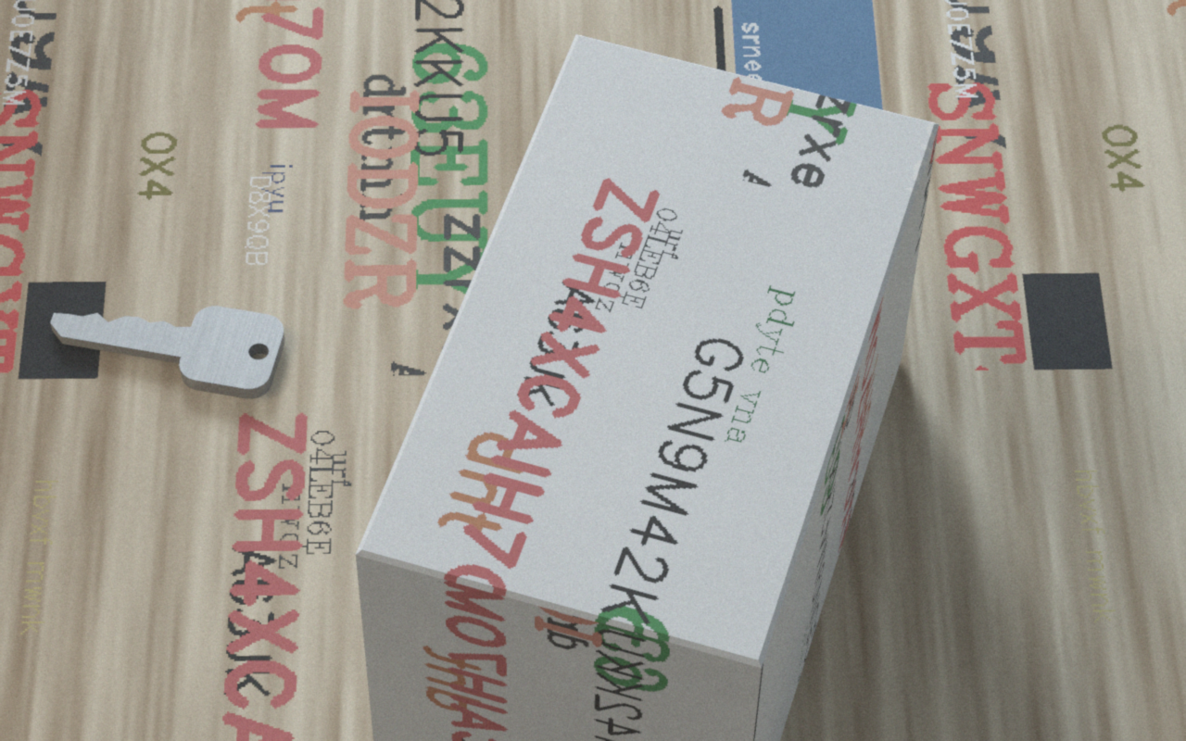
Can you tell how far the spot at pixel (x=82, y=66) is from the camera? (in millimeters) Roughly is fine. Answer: Seen from the camera, the spot at pixel (x=82, y=66) lies at a depth of 651 mm.
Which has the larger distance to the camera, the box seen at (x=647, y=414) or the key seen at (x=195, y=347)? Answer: When the box seen at (x=647, y=414) and the key seen at (x=195, y=347) are compared by camera distance, the farther is the key.
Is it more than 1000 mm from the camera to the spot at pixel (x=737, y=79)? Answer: No
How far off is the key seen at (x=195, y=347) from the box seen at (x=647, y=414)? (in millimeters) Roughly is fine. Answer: distance from the box seen at (x=647, y=414) to the key seen at (x=195, y=347) is roughly 127 mm
